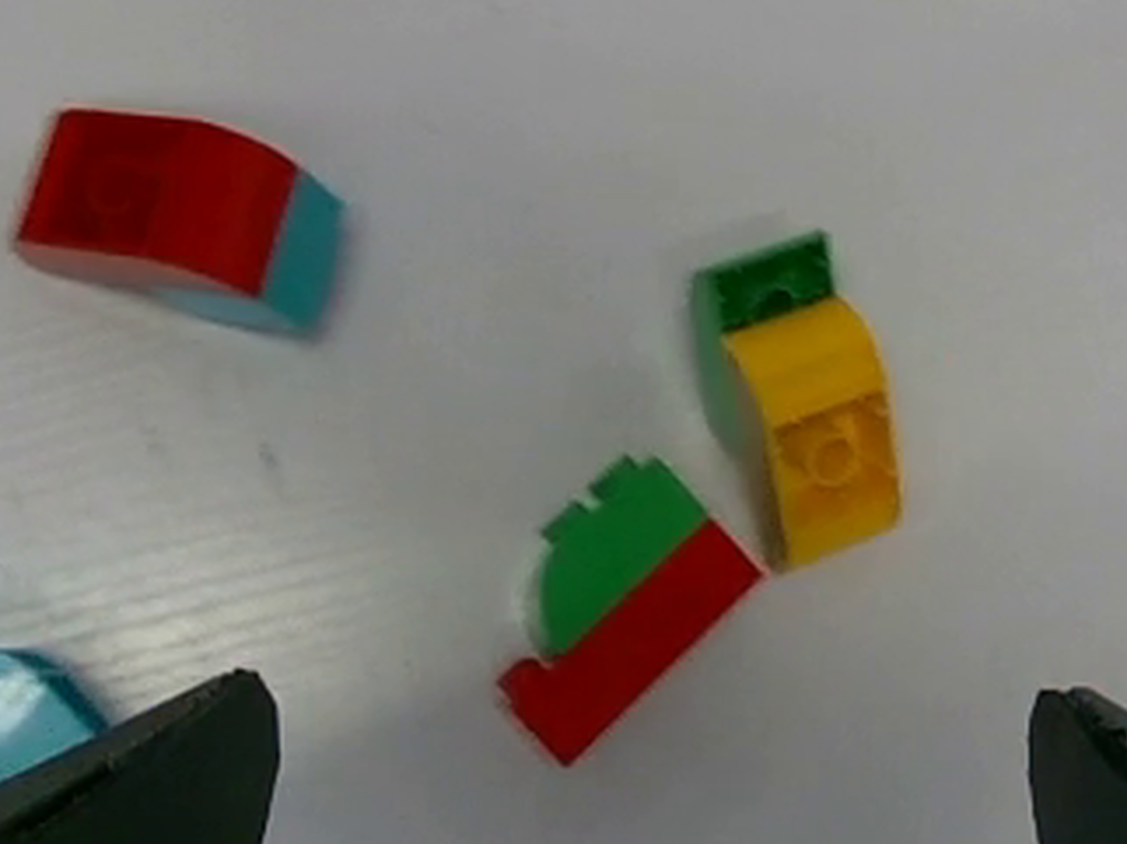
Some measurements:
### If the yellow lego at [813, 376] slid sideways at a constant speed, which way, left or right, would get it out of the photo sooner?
right

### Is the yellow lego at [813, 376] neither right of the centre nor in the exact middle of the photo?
no

